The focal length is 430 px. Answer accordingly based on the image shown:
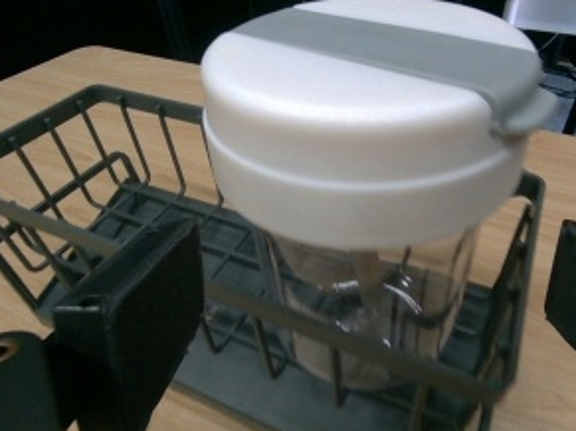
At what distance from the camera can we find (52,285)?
253mm

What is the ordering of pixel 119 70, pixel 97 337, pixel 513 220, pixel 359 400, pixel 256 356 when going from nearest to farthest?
1. pixel 97 337
2. pixel 359 400
3. pixel 256 356
4. pixel 513 220
5. pixel 119 70

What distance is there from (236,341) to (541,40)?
208.9 centimetres

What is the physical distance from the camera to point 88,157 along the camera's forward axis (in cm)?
38.3

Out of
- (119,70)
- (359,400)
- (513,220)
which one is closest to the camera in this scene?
(359,400)

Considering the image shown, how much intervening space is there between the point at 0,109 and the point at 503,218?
0.49 metres

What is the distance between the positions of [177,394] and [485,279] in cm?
18.0

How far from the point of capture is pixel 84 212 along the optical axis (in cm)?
32.5

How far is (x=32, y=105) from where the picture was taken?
0.47m

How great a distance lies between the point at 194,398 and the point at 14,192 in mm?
248

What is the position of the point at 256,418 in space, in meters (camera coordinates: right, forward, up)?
(-0.013, 0.185, -0.087)

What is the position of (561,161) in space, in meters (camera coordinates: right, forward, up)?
(0.218, 0.322, 0.044)

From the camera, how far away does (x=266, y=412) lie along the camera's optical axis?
185 mm

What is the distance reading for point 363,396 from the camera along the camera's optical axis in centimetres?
17.8

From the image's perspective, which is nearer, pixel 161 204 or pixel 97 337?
pixel 97 337

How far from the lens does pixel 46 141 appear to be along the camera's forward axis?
16.22 inches

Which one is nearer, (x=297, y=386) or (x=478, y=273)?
(x=297, y=386)

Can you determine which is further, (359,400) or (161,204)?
(161,204)

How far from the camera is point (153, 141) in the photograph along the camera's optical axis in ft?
1.30

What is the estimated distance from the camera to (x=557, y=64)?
5.706 feet

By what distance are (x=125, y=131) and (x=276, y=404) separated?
31.3 centimetres

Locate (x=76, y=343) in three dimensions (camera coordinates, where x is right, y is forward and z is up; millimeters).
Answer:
(-30, 65, -19)

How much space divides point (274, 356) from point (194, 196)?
6.53 inches
